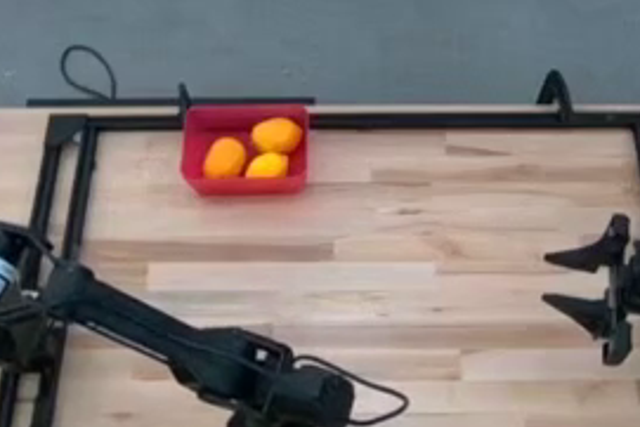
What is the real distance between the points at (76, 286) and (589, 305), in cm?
55.4
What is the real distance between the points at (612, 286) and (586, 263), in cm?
4.8
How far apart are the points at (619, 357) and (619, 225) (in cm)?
16.4
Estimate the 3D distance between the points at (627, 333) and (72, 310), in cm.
57.6
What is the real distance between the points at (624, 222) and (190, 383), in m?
0.539
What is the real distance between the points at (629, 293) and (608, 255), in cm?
6.6
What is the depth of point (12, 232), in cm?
69.8
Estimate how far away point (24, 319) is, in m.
0.688
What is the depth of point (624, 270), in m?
0.895
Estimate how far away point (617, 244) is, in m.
0.905
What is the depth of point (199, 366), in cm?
74.7
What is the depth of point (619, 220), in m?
0.911
